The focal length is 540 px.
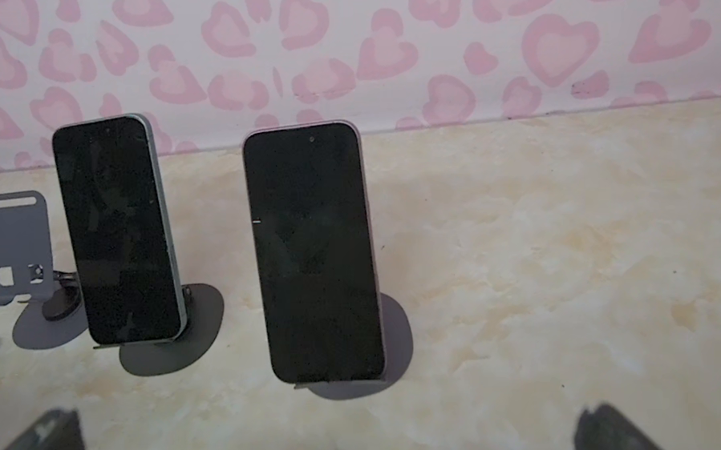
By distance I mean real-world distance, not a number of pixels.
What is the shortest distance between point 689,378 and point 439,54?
0.35m

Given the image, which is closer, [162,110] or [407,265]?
[407,265]

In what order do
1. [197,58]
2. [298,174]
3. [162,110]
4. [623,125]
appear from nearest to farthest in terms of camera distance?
[298,174]
[623,125]
[197,58]
[162,110]

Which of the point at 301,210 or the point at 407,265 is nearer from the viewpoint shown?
the point at 301,210

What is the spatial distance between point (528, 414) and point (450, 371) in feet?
0.17

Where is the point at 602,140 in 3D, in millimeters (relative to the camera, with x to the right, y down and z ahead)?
(225, -77, 513)

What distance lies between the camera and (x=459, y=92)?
23.21 inches

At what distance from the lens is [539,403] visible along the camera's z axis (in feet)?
1.13

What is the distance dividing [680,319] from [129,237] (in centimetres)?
36.0

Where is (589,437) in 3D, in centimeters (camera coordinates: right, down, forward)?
(3.8, 3.2, 9.9)

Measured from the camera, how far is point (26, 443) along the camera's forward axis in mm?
85

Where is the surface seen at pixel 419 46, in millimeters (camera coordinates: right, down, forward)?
(62, -182, 561)

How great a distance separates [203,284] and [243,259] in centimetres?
3.9

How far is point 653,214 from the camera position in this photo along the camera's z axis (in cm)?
43.4

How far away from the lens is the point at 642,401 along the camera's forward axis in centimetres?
33.6

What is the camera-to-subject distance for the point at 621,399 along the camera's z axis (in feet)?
1.11

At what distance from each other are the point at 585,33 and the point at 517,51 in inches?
2.58

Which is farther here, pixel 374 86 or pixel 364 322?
pixel 374 86

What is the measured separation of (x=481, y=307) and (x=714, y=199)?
0.20 metres

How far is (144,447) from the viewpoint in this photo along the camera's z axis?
366 millimetres

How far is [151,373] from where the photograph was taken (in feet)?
1.34

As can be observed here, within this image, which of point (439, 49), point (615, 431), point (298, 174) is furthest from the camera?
point (439, 49)

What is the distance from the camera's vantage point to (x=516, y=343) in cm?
37.6
